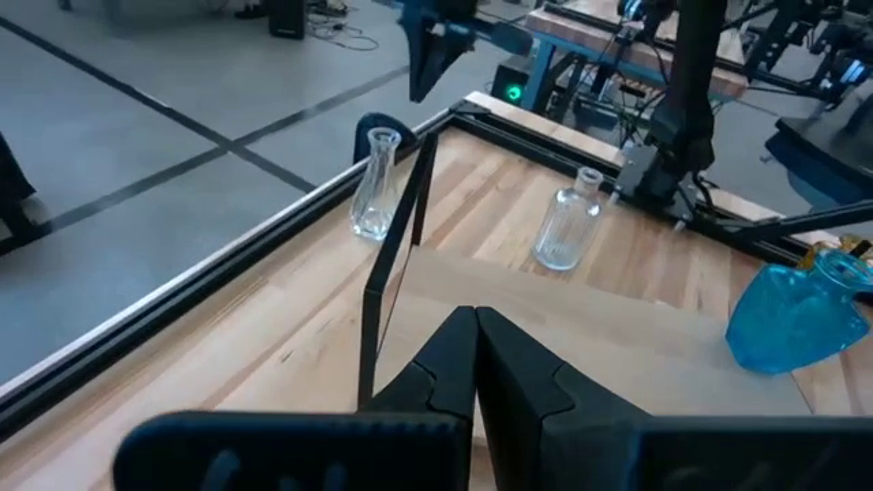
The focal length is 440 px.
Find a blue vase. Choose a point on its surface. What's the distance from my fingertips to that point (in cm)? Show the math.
Where the fingertips would meet: at (480, 326), depth ≈ 11.0 cm
Blue vase: at (798, 321), depth ≈ 38.3 cm
Ahead = object depth - fingertip depth = 38.3 - 11.0 = 27.3 cm
Right of the fingertips ≈ 30.5 cm
Down from the fingertips ≈ 4.4 cm
Total distance = √(ahead² + right² + down²) = √(27.3² + 30.5² + 4.4²) = 41.2 cm
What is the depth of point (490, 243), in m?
0.583
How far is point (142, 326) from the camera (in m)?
0.390
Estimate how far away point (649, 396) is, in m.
0.391
